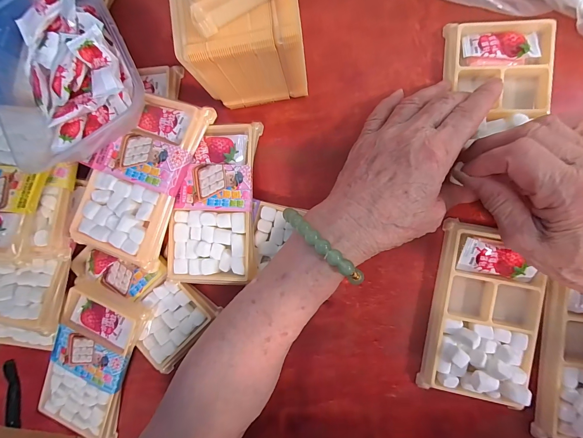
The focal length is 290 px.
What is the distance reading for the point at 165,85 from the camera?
10.26 inches

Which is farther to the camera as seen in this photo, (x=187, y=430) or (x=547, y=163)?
(x=187, y=430)

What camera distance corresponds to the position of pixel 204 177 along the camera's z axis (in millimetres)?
234

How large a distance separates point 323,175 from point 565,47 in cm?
20.8

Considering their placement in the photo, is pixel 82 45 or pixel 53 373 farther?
pixel 53 373

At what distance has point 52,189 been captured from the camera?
0.800 feet

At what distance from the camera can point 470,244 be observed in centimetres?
22.6

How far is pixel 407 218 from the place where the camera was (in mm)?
183

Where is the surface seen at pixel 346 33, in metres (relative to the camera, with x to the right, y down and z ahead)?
(0.048, -0.162, 0.252)

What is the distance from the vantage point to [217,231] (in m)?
0.23

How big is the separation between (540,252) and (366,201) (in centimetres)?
11.3

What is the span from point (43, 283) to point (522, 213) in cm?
37.1

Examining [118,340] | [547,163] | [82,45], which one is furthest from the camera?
[118,340]

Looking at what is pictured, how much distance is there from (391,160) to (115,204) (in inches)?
8.32

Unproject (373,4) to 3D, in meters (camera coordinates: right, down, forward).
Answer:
(0.070, -0.185, 0.248)

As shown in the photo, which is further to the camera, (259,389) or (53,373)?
(53,373)

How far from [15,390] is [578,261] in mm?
480

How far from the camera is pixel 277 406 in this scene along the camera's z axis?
0.25m

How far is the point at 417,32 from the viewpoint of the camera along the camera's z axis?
24.2cm

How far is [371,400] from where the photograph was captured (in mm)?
243

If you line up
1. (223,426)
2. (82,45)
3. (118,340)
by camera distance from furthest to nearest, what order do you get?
(118,340) → (82,45) → (223,426)

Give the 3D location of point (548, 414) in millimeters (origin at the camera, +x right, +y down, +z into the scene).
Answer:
(196, 149, 219)

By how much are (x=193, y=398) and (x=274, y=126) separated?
0.722 feet
